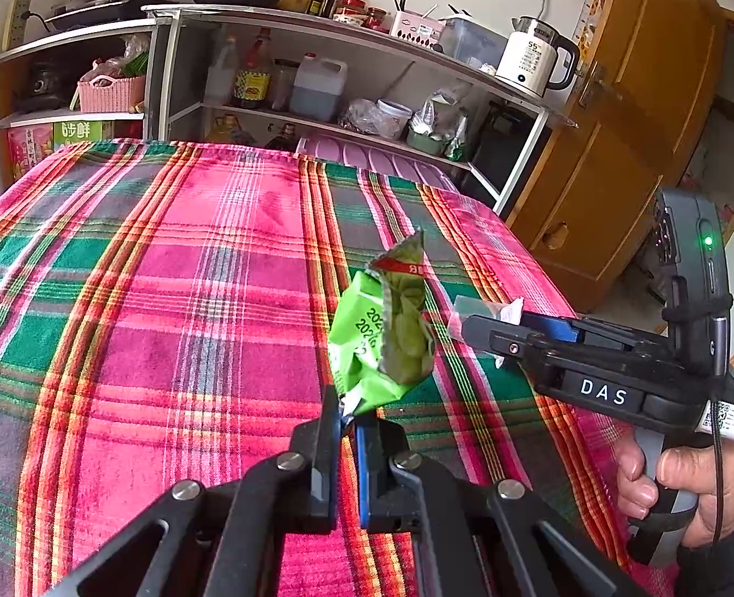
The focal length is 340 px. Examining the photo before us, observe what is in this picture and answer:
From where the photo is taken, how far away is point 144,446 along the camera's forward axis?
105 millimetres

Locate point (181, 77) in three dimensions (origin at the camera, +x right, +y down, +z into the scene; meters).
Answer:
(-0.498, -0.620, 0.672)

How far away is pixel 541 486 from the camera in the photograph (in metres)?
0.149

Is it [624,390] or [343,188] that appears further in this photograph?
[343,188]

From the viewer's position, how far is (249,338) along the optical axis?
0.165 m

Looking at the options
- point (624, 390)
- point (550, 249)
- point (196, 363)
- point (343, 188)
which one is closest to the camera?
point (624, 390)

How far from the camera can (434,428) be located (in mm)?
161

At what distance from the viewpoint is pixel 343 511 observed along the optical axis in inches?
4.56

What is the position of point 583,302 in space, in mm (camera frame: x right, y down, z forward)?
(1064, 14, 1400)

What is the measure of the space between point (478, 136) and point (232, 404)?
1.313m

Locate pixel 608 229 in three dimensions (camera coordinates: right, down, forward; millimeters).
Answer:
(1015, -293, 1114)

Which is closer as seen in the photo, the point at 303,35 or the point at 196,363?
the point at 196,363

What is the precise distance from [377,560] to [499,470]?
82 mm

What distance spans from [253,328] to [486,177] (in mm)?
1106

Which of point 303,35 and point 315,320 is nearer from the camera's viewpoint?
point 315,320

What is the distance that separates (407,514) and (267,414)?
9.4cm

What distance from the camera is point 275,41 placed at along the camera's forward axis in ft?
2.728

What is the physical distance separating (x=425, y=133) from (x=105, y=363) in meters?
1.125

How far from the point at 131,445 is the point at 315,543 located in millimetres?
84

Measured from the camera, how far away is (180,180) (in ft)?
0.845

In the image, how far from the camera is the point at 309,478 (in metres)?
0.070

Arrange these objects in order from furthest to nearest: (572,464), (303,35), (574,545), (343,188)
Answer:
(303,35), (343,188), (572,464), (574,545)

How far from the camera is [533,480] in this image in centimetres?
15.1
